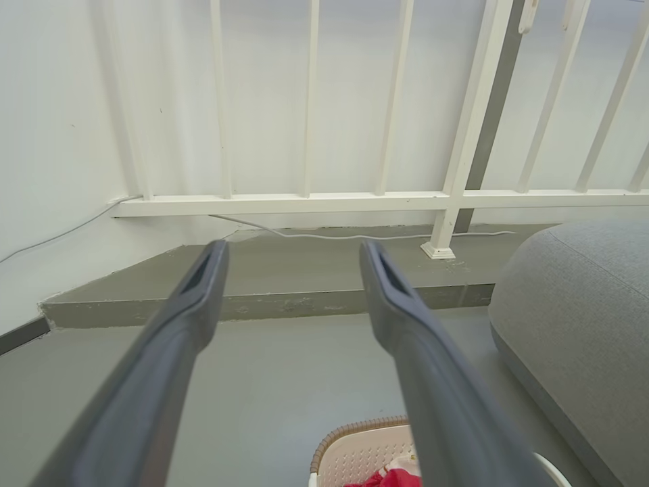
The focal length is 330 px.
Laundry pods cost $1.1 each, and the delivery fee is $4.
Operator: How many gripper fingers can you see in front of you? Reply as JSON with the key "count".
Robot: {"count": 2}
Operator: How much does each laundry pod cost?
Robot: $1.1 each
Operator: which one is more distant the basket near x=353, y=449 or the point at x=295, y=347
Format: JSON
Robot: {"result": "point at x=295, y=347"}
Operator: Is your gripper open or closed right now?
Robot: The gripper is open.
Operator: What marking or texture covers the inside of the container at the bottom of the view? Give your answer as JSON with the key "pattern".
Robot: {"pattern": "small dots"}
